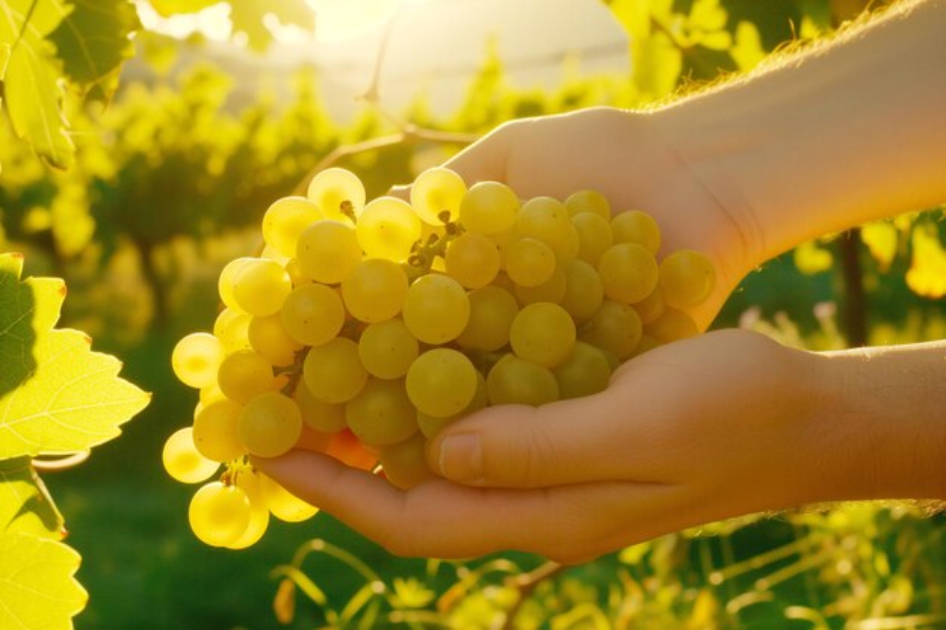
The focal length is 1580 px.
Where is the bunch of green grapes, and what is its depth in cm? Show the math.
Position in the image: (410, 331)
Edges: (165, 449), (700, 254)
Size in pixels = sqrt((700 - 165)**2 + (449 - 254)**2) = 569 px
Actual size ~ 18.0 cm
Depth = focal length * actual size / size in pixels = 1580 * 18.0 / 569 = 50.0 cm
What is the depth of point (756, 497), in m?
0.506
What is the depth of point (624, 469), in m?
0.478
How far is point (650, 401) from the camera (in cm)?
47.0
